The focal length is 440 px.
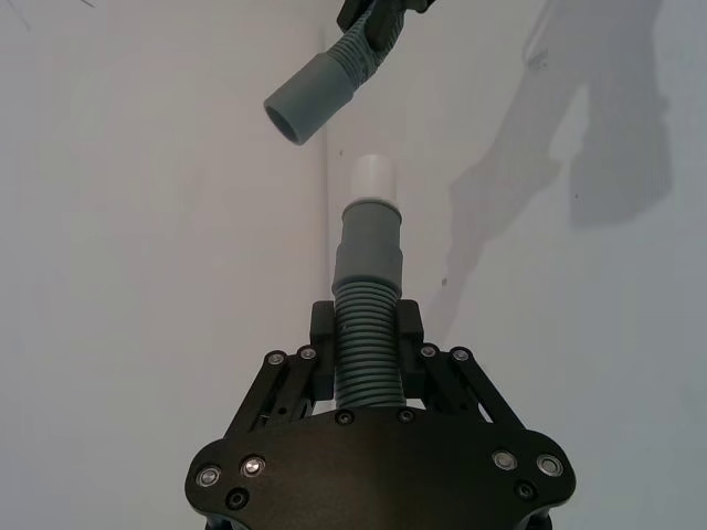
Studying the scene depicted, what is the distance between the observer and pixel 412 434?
10.2 centimetres

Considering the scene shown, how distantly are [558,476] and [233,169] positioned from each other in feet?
1.614

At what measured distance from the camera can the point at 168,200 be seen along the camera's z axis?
18.40 inches

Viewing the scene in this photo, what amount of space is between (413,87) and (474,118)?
0.122 meters

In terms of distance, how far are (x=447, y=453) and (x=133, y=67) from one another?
562mm

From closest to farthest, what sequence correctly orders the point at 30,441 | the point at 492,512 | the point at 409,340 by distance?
the point at 492,512 < the point at 409,340 < the point at 30,441

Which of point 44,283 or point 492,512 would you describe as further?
point 44,283

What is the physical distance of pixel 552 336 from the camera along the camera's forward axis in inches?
9.55

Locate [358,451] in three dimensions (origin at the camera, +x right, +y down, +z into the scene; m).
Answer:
(0.001, 0.042, 0.098)

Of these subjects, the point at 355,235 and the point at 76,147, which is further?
the point at 76,147

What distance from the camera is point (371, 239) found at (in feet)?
0.555

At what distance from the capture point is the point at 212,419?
383mm

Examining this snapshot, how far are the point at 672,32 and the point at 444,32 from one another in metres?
0.246

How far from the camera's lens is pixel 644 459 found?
18.9 centimetres

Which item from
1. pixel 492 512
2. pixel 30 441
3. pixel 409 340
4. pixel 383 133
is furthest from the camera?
pixel 383 133

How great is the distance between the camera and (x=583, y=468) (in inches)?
8.07

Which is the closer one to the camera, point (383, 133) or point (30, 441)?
point (30, 441)

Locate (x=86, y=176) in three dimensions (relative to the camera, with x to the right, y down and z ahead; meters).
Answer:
(-0.265, -0.091, 0.430)

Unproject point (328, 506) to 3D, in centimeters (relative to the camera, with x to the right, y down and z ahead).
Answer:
(-0.5, 4.8, 8.6)

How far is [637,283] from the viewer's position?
21.9 cm

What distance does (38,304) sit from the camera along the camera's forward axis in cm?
36.8

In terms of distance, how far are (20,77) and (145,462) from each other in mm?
408

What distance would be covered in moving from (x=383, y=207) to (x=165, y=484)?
0.301 metres
